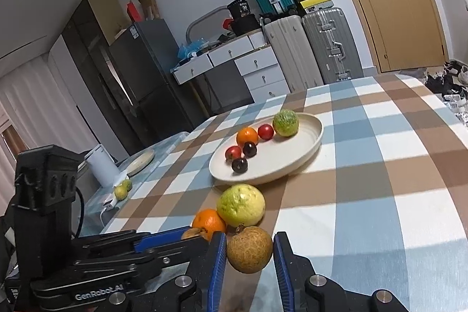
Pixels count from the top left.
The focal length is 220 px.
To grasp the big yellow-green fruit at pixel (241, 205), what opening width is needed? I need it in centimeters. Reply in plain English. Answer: Measured across, the big yellow-green fruit at pixel (241, 205) comes to 4.9 cm.
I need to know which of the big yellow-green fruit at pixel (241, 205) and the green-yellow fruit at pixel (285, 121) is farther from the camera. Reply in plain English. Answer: For the big yellow-green fruit at pixel (241, 205) versus the green-yellow fruit at pixel (285, 121), the deeper object is the green-yellow fruit.
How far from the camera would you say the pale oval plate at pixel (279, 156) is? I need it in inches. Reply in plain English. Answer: Seen from the camera, the pale oval plate at pixel (279, 156) lies at a depth of 13.6 in.
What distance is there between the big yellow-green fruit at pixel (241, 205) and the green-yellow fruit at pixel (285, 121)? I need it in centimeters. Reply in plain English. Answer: Going straight from the big yellow-green fruit at pixel (241, 205) to the green-yellow fruit at pixel (285, 121) covers 19.1 cm.
